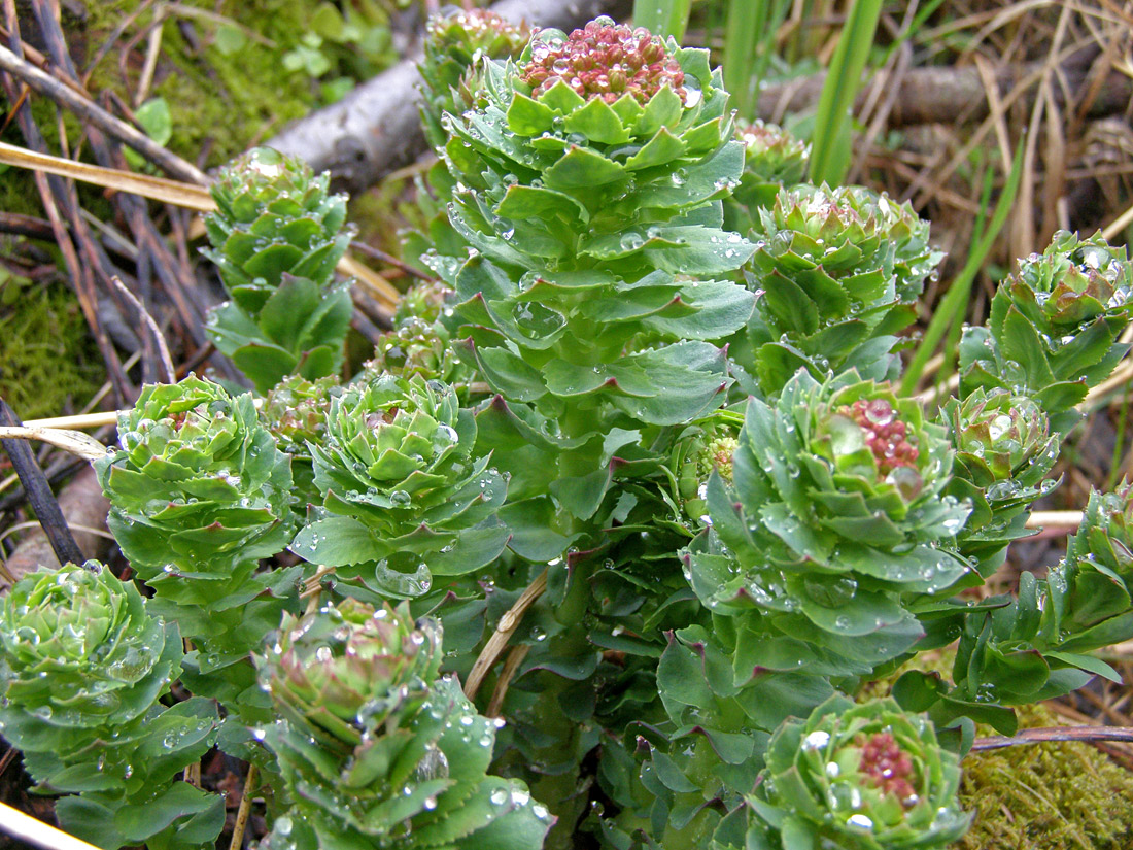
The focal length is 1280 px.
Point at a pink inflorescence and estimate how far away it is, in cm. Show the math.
Location: (605, 64)
Edges: (528, 63), (680, 66)
Span in the image = √((680 − 528)² + (66 − 63)²) = 152 px
True span ≈ 2.9 cm
Distance from the camera = focal length × true span / span in the image = 1280 × 2.9 / 152 = 24.4 cm
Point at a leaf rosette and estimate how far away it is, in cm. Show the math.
Location: (597, 236)
Edges: (593, 22), (593, 508)
Span in the image = 508 − 22 = 486 px
True span ≈ 9.8 cm
Distance from the camera = focal length × true span / span in the image = 1280 × 9.8 / 486 = 25.8 cm
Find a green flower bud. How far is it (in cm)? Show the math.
Location: (830, 521)
Edges: (796, 653), (867, 381)
Span in the image = √((867 − 796)² + (653 − 381)²) = 281 px
True span ≈ 4.9 cm
Distance from the camera = focal length × true span / span in the image = 1280 × 4.9 / 281 = 22.3 cm
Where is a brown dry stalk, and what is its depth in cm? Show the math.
Location: (503, 635)
Edges: (465, 694), (545, 569)
Span in the image = √((545 − 465)² + (694 − 569)²) = 148 px
True span ≈ 3.4 cm
Distance from the camera = focal length × true span / span in the image = 1280 × 3.4 / 148 = 29.4 cm
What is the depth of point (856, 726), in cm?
22.0
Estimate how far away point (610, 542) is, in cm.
28.1
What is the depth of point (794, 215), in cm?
28.6
